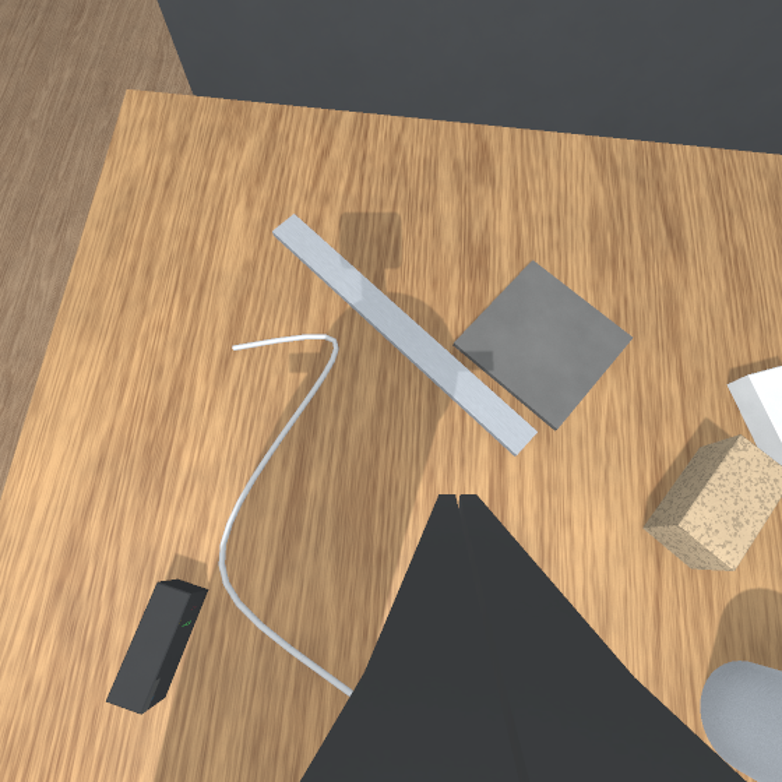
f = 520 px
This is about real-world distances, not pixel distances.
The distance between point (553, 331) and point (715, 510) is 7 in.
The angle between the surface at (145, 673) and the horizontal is 0°.
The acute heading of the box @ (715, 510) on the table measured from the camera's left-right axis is 48°.
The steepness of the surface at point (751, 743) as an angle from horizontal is 90°.
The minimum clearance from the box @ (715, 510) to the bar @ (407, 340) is 4 in.
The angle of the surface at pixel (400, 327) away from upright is 90°.
